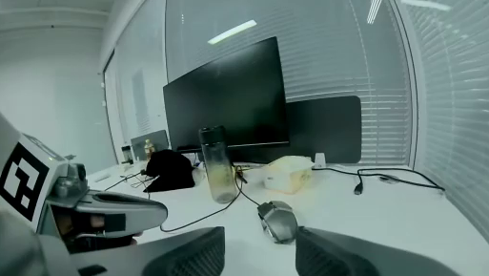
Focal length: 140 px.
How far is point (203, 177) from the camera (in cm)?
58.1
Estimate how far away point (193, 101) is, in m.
0.57
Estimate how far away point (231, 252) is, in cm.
21.3
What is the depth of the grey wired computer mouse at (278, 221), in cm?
23.5
